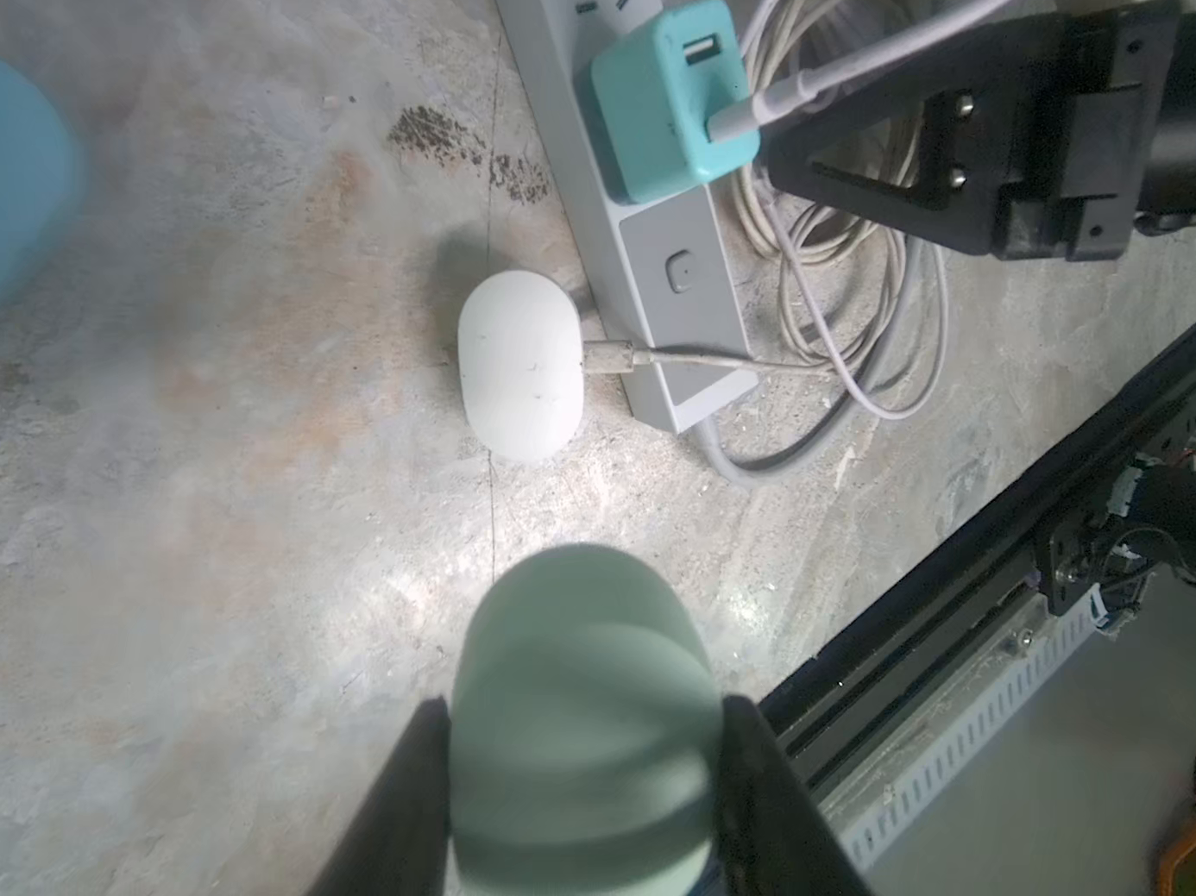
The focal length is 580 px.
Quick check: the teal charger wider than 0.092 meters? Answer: no
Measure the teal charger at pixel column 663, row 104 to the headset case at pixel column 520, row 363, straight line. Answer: roughly 0.081 meters
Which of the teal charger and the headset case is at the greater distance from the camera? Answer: The headset case is farther.
